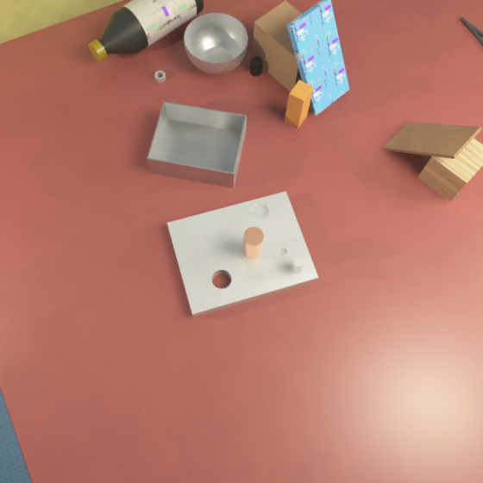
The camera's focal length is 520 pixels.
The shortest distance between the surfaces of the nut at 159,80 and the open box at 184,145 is 6.9cm.
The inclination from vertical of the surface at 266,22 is 90 deg.
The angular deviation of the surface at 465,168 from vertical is 90 deg.
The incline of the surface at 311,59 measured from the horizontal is 60 deg.
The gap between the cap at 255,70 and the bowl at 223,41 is 1.2cm.
